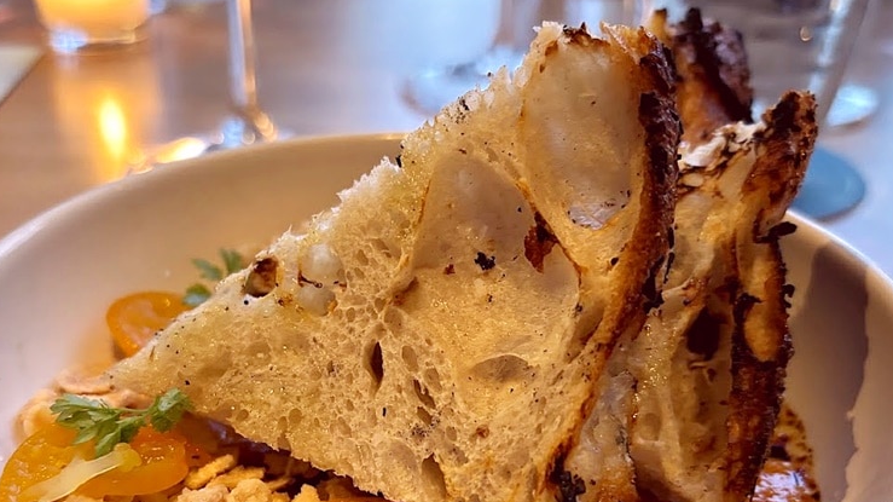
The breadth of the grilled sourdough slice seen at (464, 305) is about 0.07 m.
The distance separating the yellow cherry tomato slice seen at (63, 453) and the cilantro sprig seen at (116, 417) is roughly 0.01 m.
